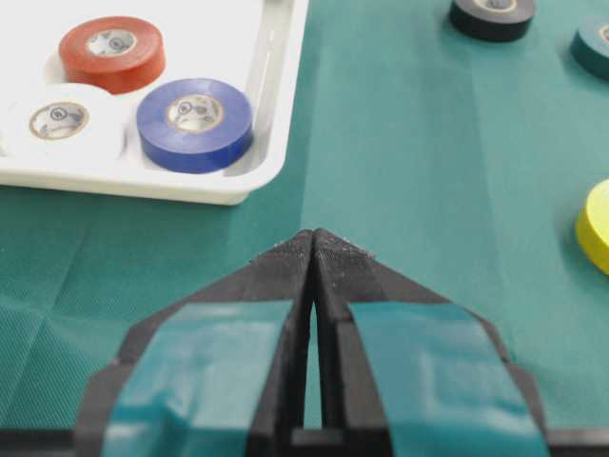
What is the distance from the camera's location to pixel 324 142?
0.379m

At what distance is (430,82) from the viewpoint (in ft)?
1.414

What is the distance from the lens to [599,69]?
17.64 inches

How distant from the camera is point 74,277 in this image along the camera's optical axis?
298mm

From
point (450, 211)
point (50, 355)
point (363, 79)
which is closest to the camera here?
point (50, 355)

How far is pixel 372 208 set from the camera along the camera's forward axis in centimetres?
34.2

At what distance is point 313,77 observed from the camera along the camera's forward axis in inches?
16.83

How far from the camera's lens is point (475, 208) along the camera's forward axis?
346 millimetres

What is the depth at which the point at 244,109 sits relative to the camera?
0.364 m

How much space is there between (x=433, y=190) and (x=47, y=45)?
29.3 cm

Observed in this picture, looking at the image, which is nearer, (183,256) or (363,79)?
(183,256)

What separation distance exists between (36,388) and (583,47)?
43.4cm

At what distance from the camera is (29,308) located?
0.285 metres

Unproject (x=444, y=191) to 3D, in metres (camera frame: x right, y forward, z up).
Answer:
(0.088, 0.354, 0.019)

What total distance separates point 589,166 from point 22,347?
13.29 inches

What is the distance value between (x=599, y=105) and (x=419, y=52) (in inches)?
5.22

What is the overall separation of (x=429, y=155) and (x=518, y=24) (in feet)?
0.559

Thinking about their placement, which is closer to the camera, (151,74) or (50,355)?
(50,355)

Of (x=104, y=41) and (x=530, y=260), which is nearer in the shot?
(x=530, y=260)

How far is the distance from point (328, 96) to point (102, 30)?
0.161 metres

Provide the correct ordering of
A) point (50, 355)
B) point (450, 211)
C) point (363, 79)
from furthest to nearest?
point (363, 79) → point (450, 211) → point (50, 355)

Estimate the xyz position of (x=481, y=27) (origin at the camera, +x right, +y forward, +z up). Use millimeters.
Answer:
(146, 469, 154)

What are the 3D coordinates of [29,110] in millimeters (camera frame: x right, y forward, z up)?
(-152, 346, 65)
